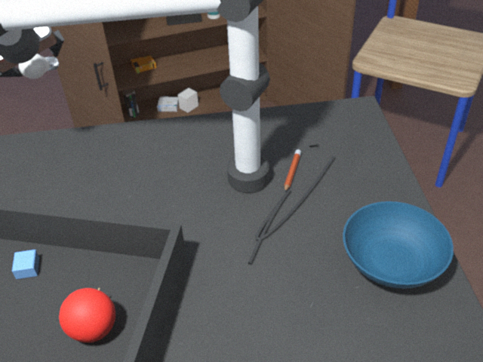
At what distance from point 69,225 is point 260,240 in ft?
0.952

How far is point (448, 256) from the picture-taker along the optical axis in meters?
0.805

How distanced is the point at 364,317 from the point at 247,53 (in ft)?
1.313

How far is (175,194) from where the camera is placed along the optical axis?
0.973 m

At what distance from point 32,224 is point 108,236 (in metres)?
0.120

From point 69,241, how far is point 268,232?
1.013 ft

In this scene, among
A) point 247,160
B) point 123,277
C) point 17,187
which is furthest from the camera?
point 17,187

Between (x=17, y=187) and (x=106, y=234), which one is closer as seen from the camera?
(x=106, y=234)

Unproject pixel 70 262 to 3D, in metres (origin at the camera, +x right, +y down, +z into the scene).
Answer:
(-0.261, 0.124, 0.872)

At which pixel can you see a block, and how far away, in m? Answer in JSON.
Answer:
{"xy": [26, 264], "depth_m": 0.843}

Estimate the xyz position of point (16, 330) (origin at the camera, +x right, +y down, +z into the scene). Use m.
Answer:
(-0.311, 0.207, 0.788)

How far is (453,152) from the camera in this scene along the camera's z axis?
7.876 feet

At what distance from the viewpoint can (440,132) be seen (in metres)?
2.499

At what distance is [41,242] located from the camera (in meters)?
0.897

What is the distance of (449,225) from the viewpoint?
2112mm

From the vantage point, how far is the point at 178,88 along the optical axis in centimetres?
274.2

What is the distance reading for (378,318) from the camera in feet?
2.577

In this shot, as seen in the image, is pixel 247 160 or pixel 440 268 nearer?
pixel 440 268
